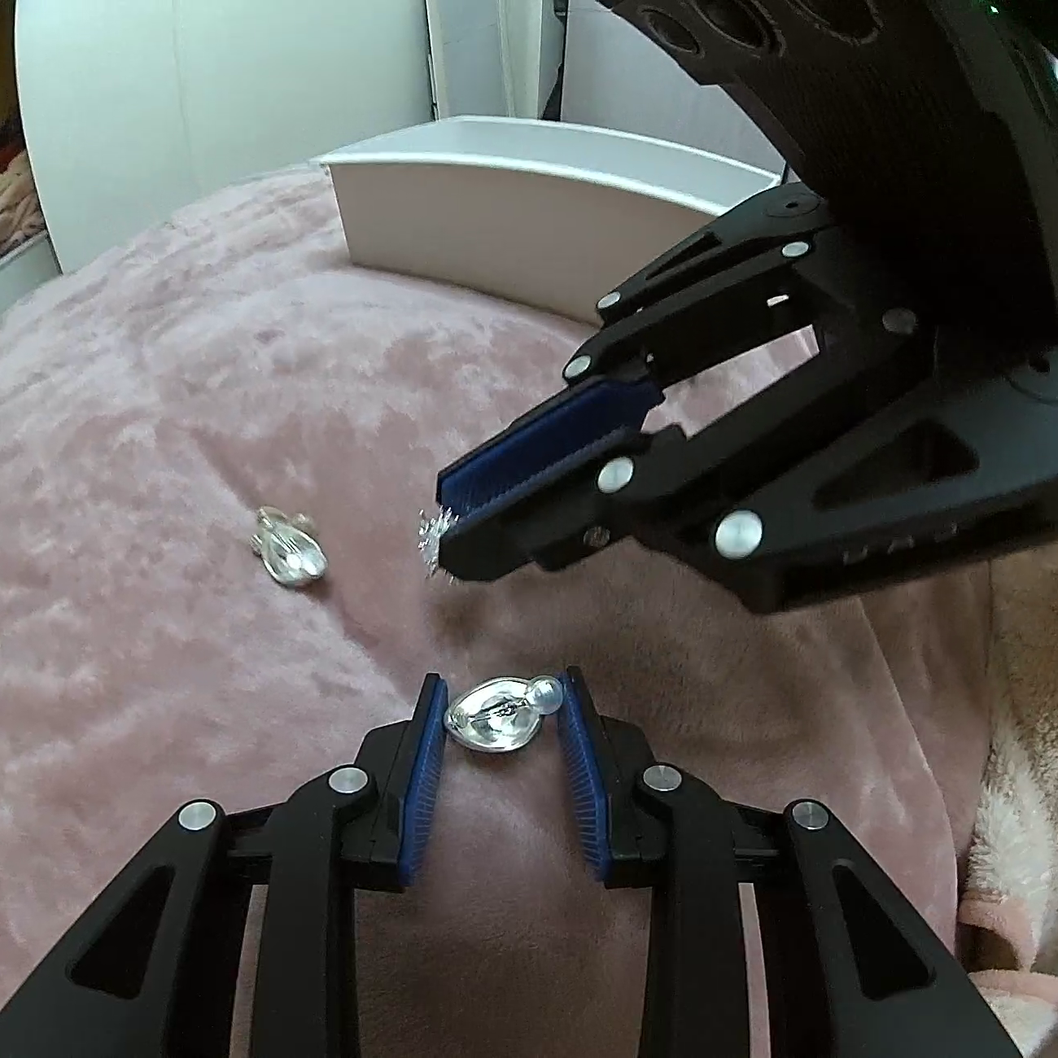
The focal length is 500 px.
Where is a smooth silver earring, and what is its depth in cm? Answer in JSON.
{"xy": [496, 717], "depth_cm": 12.4}
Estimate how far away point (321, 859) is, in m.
0.06
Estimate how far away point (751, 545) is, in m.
0.06
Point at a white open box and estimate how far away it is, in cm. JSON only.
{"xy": [507, 219], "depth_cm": 23.6}
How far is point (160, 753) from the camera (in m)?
0.11
